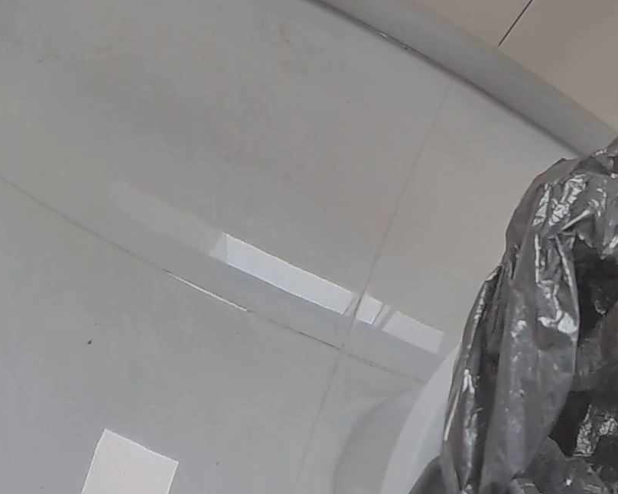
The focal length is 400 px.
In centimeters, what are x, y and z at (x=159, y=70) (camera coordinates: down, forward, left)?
(-21.2, 48.5, 19.5)

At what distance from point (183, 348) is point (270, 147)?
23.5 cm

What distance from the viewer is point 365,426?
346 mm

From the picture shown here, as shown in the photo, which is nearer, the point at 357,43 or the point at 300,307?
the point at 300,307

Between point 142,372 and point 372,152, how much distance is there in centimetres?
34.3

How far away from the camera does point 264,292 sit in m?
0.39

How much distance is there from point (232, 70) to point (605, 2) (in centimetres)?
46.0

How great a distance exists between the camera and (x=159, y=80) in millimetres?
479

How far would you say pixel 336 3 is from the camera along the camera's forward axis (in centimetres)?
57.5

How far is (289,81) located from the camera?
510 mm

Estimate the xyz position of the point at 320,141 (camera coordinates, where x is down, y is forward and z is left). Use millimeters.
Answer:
(-126, 478, -10)

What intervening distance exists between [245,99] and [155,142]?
119 millimetres

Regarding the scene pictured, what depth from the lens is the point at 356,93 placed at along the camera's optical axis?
1.702 ft

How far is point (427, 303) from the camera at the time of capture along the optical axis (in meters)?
0.41

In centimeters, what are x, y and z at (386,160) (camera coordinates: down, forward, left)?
(-10.8, 48.0, -9.2)

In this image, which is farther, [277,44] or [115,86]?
[277,44]

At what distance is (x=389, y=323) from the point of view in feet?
1.30

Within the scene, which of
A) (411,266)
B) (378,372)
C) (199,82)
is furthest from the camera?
(199,82)

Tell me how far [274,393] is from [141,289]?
0.15 meters

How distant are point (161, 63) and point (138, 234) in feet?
0.76

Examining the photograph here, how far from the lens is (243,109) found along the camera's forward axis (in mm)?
479

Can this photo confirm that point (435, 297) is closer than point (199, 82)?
Yes

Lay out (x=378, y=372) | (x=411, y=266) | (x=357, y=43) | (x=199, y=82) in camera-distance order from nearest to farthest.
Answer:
(x=378, y=372) → (x=411, y=266) → (x=199, y=82) → (x=357, y=43)
